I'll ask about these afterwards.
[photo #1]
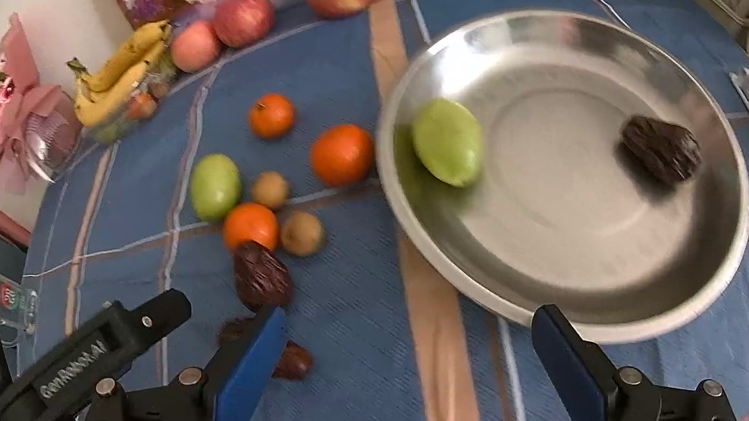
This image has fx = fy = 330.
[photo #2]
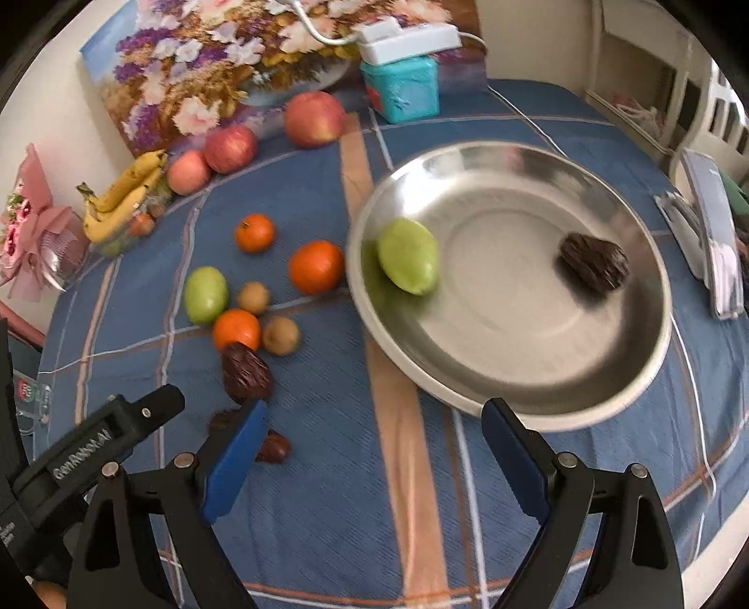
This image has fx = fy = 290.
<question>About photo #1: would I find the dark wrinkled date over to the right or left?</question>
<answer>left</answer>
